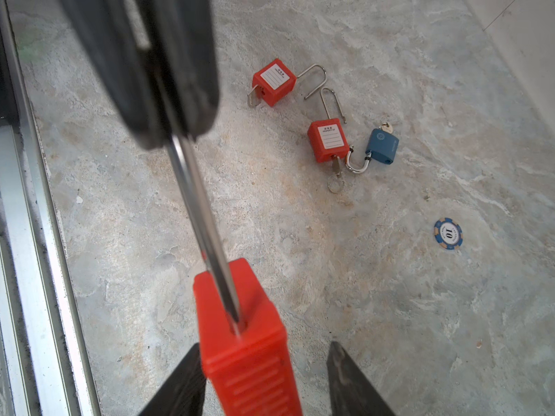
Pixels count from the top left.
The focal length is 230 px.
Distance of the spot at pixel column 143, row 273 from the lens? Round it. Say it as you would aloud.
Twenty-four centimetres
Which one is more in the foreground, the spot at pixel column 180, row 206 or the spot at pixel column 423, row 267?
The spot at pixel column 180, row 206
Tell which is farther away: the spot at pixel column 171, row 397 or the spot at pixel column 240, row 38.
The spot at pixel column 240, row 38
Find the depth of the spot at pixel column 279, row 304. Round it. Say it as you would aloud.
Twenty-five centimetres
